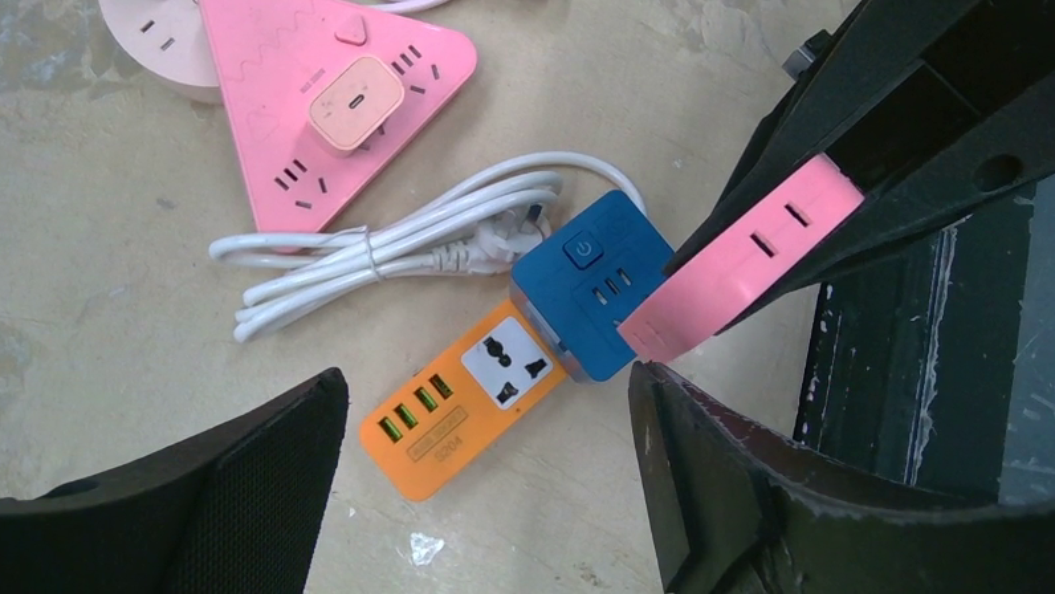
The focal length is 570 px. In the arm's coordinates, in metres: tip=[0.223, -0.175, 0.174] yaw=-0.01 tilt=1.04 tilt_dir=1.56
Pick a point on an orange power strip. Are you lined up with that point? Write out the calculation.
Orange power strip: pixel (496, 371)
Where the gripper would land if it went straight down: (507, 382)
Gap right in the picture ≈ -0.006 m
Gap up in the picture ≈ 0.006 m
Picture right, in the arm's axes = (cos(yaw), sin(yaw)) = (cos(-0.01), sin(-0.01)) = (1.000, -0.010)
Picture up, in the arm's axes = (-sin(yaw), cos(yaw)) = (0.010, 1.000)
Move = gap right × picture right + gap up × picture up = -0.006 × (1.000, -0.010) + 0.006 × (0.010, 1.000) = (-0.006, 0.006) m
New position = tip + move = (0.223, -0.175) + (-0.006, 0.006) = (0.217, -0.169) m
Length of the move = √((-0.006)² + 0.006²) = 0.008 m
Lined up (within 0.02 m)? 0.008 < 0.02, so yes
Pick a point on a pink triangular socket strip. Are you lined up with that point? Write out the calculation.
Pink triangular socket strip: pixel (285, 33)
Where the gripper would land if it went straight down: (507, 382)
Gap right in the picture ≈ -0.109 m
Gap up in the picture ≈ 0.165 m
Picture right, in the arm's axes = (cos(yaw), sin(yaw)) = (cos(-0.01), sin(-0.01)) = (1.000, -0.010)
Picture up, in the arm's axes = (-sin(yaw), cos(yaw)) = (0.010, 1.000)
Move = gap right × picture right + gap up × picture up = -0.109 × (1.000, -0.010) + 0.165 × (0.010, 1.000) = (-0.107, 0.166) m
New position = tip + move = (0.223, -0.175) + (-0.107, 0.166) = (0.116, -0.009) m
Length of the move = √((-0.107)² + 0.166²) = 0.197 m
Lined up (within 0.02 m)? 0.197 ≥ 0.02, so no
